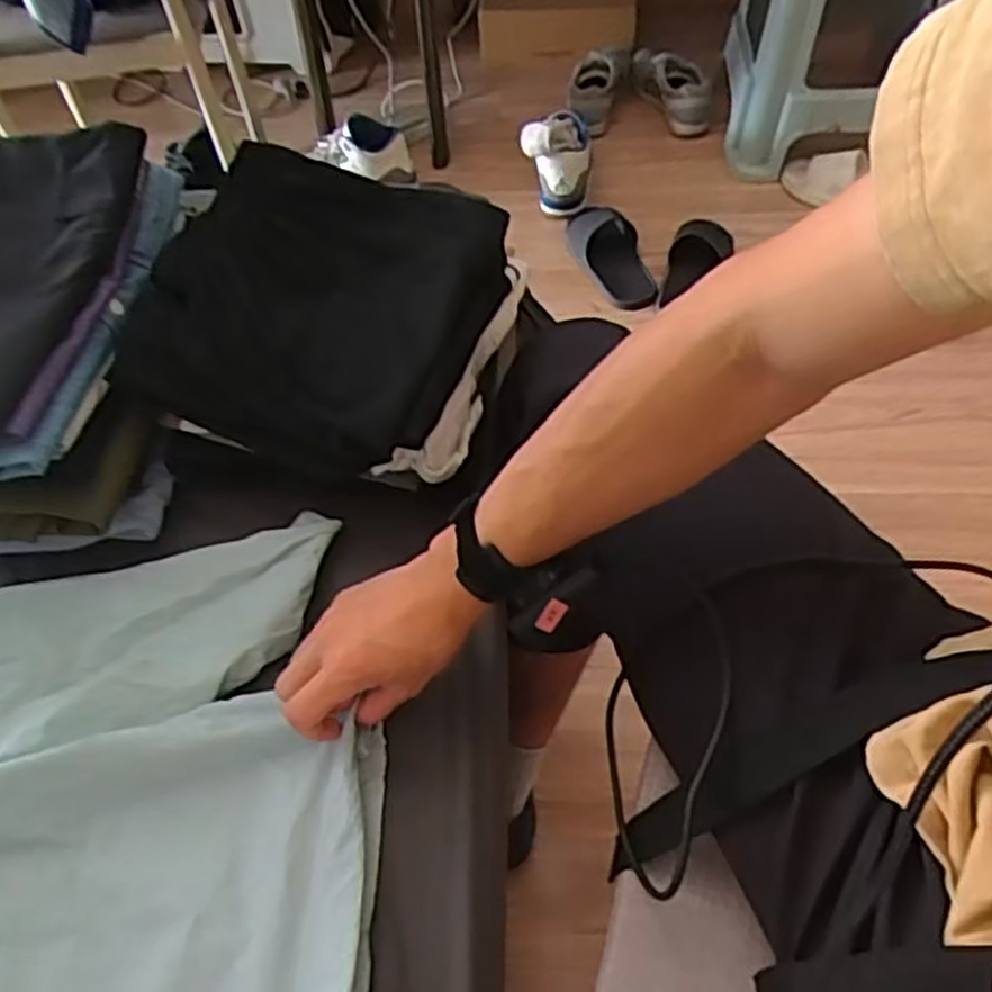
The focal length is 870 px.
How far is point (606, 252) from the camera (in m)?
1.46
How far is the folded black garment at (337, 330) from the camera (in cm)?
69.9
